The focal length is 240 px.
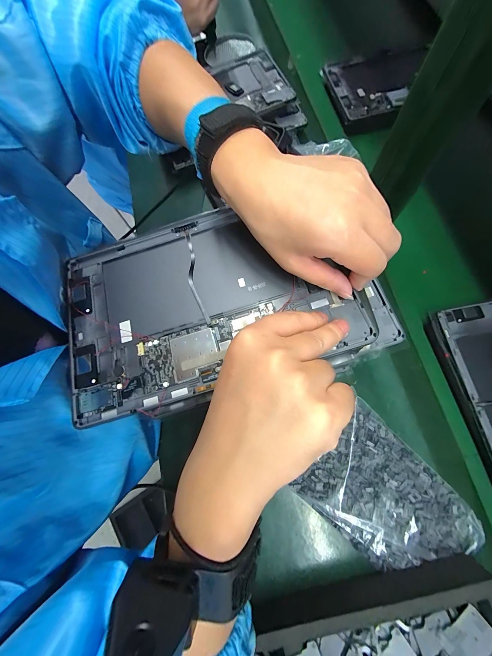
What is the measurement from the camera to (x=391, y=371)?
334 mm

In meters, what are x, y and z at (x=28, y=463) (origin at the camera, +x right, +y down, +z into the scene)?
(-0.157, 0.098, 0.175)

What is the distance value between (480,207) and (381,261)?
478 millimetres

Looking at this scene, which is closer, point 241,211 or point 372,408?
point 241,211

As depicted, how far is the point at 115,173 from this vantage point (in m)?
0.714

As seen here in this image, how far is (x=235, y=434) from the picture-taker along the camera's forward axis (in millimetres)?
124

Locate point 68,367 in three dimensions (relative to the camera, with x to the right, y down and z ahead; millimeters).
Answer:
(-157, 35, 214)

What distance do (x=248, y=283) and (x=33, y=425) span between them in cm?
20.0

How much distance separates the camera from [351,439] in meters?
0.317

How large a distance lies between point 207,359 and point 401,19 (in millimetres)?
940

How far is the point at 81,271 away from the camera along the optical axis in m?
0.247

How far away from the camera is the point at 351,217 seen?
0.471 ft

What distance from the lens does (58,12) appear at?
0.598 ft

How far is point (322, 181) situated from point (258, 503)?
188mm

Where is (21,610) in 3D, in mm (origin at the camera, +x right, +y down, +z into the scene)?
(-153, 192, 165)

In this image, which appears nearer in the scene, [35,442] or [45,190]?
[35,442]

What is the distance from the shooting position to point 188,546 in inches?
5.04

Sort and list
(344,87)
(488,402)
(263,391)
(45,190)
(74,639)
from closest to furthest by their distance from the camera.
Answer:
(263,391), (74,639), (45,190), (488,402), (344,87)

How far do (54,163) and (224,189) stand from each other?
17.4 cm

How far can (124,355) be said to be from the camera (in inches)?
8.44

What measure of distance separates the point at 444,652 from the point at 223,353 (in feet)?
1.217

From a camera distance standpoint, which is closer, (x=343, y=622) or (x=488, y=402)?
(x=343, y=622)

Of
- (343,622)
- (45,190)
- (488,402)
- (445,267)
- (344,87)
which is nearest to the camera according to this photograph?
(45,190)
